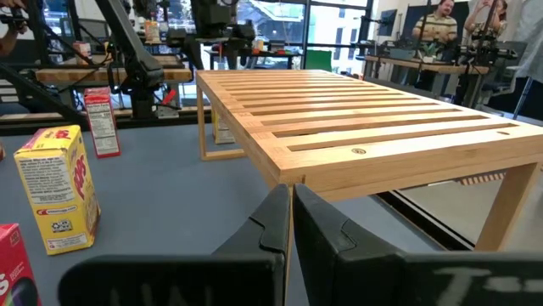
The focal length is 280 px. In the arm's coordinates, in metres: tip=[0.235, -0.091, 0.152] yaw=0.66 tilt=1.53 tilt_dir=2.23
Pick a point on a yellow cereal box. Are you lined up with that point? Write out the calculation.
Yellow cereal box: pixel (52, 156)
Going straight down, the gripper lands: below the picture
Error right in the picture ≈ -0.215 m
Error up in the picture ≈ 0.141 m
Picture right, in the arm's axes = (cos(yaw), sin(yaw)) = (cos(0.66), sin(0.66)) = (0.790, 0.613)
Picture up, in the arm's axes = (-sin(yaw), cos(yaw)) = (-0.613, 0.790)
Move = error right * picture right + error up * picture up = -0.215 * (0.790, 0.613) + 0.141 * (-0.613, 0.790) = (-0.256, -0.020) m
Goal = tip + move = (0.235, -0.091) + (-0.256, -0.020) = (-0.021, -0.111) m
Length of the move = sqrt((-0.256)^2 + (-0.020)^2) = 0.257 m
Lined up (within 0.02 m)? 0.257 >= 0.02, so no
